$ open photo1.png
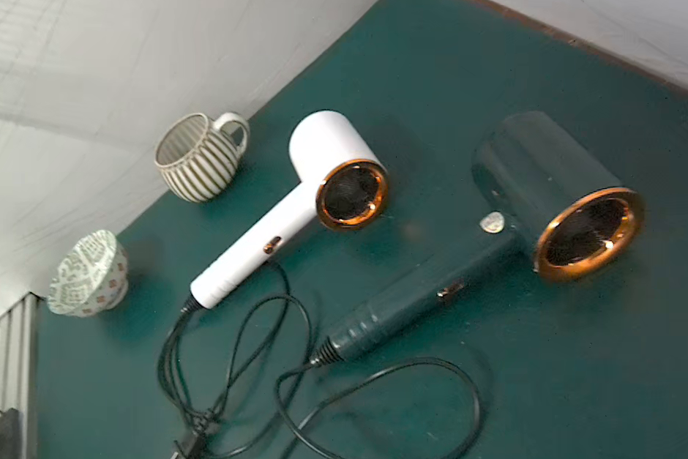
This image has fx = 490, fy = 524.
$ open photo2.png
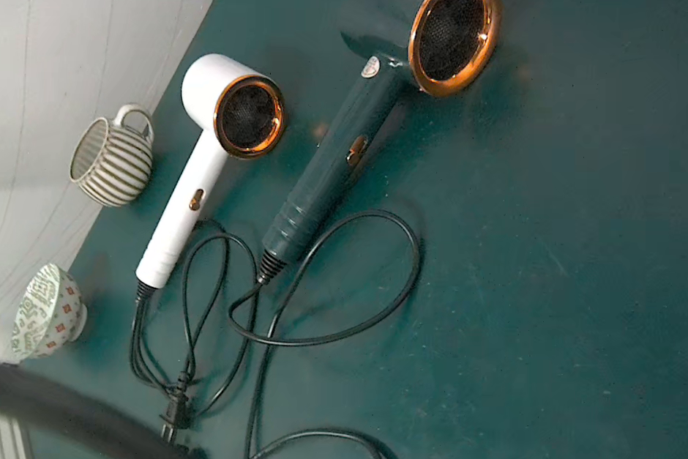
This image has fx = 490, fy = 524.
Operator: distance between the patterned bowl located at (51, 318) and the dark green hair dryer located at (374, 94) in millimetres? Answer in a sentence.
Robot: Between the patterned bowl located at (51, 318) and the dark green hair dryer located at (374, 94), the distance is 455 mm.
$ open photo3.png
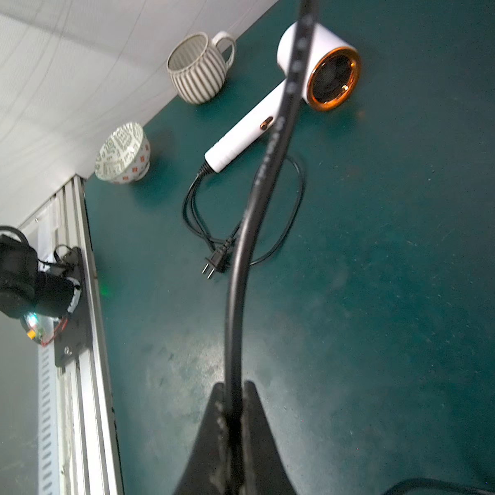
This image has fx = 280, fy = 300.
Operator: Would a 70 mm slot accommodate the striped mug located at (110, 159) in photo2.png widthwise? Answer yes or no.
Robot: No.
